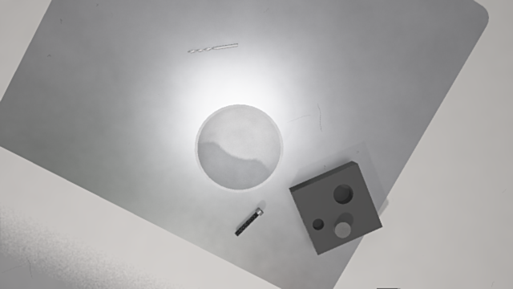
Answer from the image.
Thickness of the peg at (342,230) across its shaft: 1.8 cm
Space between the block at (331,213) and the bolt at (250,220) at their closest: 3.8 cm
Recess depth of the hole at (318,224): 1.1 cm
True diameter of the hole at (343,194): 2.3 cm
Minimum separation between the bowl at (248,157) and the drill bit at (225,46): 6.8 cm
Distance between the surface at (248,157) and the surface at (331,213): 11.2 cm
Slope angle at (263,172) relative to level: 58 deg
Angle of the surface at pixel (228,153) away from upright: 90 deg
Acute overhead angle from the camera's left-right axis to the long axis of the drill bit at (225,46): 9 deg
